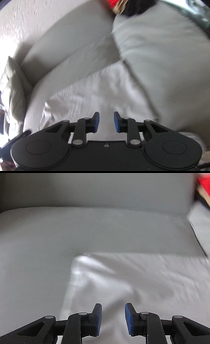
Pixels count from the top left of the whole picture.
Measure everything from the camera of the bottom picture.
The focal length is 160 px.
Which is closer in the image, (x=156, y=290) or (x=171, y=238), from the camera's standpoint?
(x=156, y=290)

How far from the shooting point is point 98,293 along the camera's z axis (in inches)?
10.84

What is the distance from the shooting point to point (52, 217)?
48.8 cm

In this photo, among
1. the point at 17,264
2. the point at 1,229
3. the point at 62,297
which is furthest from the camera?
the point at 1,229

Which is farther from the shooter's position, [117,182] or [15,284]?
[117,182]

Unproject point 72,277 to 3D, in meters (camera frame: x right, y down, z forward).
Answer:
(-0.065, 0.038, 0.306)

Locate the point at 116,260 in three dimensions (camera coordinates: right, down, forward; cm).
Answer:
(2.6, 0.4, 35.5)

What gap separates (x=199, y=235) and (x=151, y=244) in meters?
0.25

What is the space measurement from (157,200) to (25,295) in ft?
1.85

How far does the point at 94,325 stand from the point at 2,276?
0.30 meters

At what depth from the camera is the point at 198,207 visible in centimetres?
58.0

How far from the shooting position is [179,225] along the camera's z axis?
1.766 ft

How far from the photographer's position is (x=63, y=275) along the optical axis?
0.31 m

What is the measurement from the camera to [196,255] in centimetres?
41.3

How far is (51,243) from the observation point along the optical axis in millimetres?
385

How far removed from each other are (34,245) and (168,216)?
50.1 cm

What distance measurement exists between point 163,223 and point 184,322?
499 mm

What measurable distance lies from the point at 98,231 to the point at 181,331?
39.2 cm

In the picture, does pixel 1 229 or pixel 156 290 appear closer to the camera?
pixel 156 290

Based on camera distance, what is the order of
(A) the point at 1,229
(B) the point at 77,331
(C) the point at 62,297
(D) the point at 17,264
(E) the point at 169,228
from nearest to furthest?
(B) the point at 77,331 < (C) the point at 62,297 < (D) the point at 17,264 < (A) the point at 1,229 < (E) the point at 169,228

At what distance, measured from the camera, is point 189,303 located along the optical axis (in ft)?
0.89

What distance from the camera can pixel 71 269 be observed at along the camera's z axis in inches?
12.71

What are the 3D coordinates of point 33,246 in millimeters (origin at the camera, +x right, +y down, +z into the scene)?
(-186, -32, 372)
